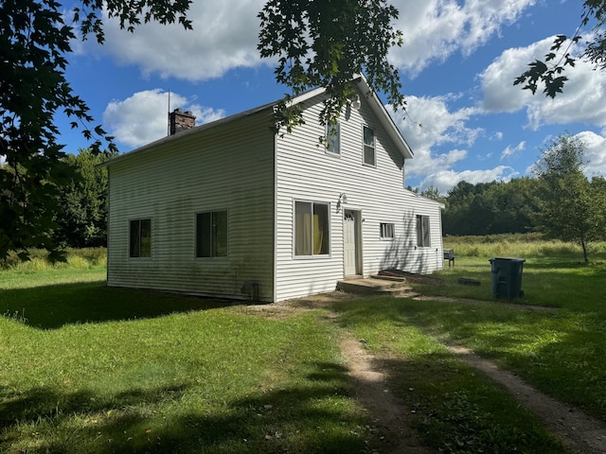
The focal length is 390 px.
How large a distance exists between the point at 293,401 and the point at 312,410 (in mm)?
329

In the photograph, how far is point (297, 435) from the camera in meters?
3.43

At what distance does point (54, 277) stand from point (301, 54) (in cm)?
2021

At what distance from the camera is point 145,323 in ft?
27.5

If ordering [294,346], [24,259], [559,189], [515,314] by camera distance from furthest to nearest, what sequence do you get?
[559,189] → [515,314] → [294,346] → [24,259]

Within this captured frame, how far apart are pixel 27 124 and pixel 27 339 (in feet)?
19.2

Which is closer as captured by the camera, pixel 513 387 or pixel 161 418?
pixel 161 418

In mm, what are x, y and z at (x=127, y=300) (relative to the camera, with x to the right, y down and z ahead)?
(-5475, 2288, 12250)

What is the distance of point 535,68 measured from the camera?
4102mm

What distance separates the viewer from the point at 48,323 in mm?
8711

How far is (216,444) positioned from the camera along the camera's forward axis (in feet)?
10.8

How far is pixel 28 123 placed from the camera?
3.05m

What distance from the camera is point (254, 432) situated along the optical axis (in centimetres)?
348

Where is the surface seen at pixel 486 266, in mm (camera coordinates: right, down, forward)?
(10250, 2198, 21984)

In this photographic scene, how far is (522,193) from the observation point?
79.9 meters

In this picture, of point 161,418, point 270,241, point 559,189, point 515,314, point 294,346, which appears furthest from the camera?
point 559,189

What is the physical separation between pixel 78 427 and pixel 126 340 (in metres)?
3.44

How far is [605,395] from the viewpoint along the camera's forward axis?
4195 mm

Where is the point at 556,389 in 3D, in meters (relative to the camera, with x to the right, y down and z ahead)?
(2.88, 1.84, 4.46)

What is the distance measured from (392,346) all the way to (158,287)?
10.2 meters

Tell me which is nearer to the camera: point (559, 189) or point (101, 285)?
point (101, 285)

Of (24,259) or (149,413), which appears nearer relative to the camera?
(24,259)

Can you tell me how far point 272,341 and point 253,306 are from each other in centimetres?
367
